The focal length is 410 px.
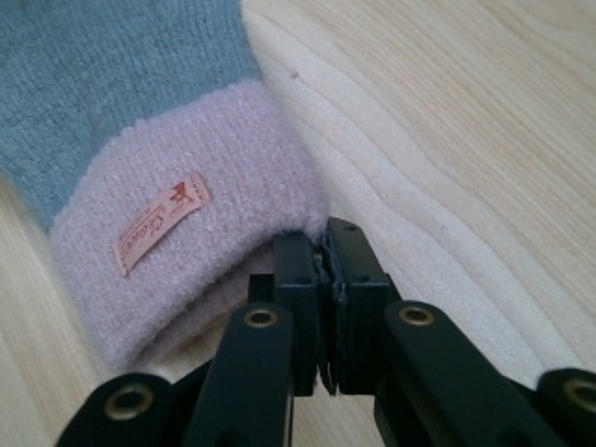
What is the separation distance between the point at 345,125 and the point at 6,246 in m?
0.143

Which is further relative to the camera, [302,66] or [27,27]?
[302,66]

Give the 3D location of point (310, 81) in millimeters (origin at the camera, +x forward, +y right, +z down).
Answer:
(180, 5, -63)

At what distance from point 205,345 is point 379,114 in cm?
11.7

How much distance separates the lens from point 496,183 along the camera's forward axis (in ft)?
0.547

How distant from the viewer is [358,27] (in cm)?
19.1

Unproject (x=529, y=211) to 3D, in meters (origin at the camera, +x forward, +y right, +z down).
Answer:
(0.163, 0.091, -0.005)

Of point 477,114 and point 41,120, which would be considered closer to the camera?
point 41,120

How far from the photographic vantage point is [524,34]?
0.630ft

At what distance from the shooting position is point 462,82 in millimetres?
182

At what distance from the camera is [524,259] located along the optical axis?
6.16 inches

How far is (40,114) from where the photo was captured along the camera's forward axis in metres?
0.136

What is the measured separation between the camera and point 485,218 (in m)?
0.161

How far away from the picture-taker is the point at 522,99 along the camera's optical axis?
0.591 feet

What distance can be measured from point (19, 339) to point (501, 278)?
0.177 m

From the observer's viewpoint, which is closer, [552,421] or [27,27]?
[552,421]

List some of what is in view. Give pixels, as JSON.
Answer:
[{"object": "pink cuff", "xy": [185, 231]}]

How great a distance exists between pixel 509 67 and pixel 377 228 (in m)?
0.100
